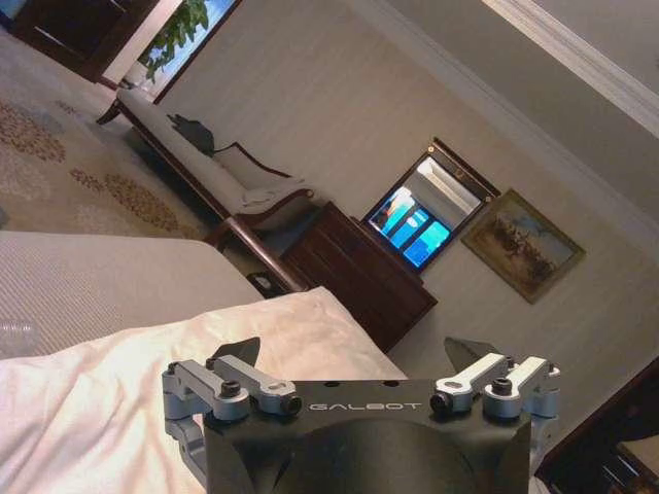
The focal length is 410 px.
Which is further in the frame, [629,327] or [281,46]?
[281,46]

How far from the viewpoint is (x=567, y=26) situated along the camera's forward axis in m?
2.357

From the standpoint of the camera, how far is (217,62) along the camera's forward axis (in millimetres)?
3916

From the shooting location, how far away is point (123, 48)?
4270 millimetres

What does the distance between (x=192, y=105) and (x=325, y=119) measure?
1.354 meters

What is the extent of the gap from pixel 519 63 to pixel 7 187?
10.192 ft

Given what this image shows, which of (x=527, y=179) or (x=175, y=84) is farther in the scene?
(x=175, y=84)

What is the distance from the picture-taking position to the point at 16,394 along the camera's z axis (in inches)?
16.21

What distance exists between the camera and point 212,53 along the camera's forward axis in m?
3.929

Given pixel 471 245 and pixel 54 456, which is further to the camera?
pixel 471 245

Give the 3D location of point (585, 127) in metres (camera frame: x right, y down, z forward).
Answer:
(1.783, -0.881, 2.828)

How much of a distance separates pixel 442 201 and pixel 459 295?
831 mm

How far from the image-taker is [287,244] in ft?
11.809

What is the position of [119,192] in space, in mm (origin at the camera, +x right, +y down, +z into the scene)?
(-1386, -390, 2643)

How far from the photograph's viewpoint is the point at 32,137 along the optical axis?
234.5 centimetres

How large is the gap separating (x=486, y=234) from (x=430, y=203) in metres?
0.537

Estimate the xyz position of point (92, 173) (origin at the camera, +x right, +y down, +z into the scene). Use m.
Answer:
(-1.518, -0.502, 2.554)

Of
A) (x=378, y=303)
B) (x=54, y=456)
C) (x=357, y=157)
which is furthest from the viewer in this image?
(x=357, y=157)

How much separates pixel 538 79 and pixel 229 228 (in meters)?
2.390

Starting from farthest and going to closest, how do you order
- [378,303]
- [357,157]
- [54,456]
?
1. [357,157]
2. [378,303]
3. [54,456]

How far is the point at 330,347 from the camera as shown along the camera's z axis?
4.081ft

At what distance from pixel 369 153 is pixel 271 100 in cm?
107.2

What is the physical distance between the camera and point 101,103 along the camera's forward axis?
3905 millimetres
